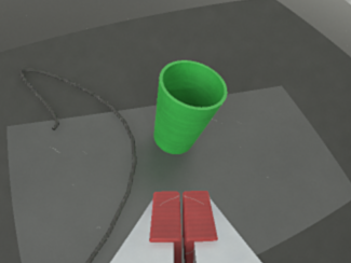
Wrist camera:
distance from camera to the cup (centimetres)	33.6
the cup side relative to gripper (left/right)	right
